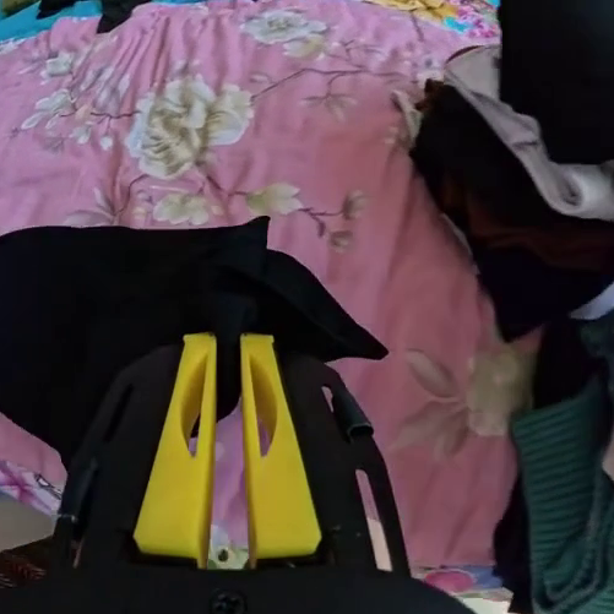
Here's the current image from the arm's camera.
Q1. Pixel (161, 212) is how far from the camera? Reply in plain English.
A1. The picture puts pixel (161, 212) at a depth of 32.3 centimetres.

Q2. Tell me how far into the scene pixel (28, 80) sits, measured from the camera. Reply in plain English.
A2. The distance from the camera to pixel (28, 80) is 42.3 centimetres.

Q3. how far pixel (156, 53) from pixel (28, 80)
Reply in plain English.
A3. The distance separating pixel (156, 53) and pixel (28, 80) is roughly 27.0 centimetres.

Q4. Depth comparison between pixel (201, 218) and pixel (39, 76): which is farther? Reply in plain English.
A4. Of the pair pixel (201, 218) and pixel (39, 76), the one farther out is pixel (39, 76).

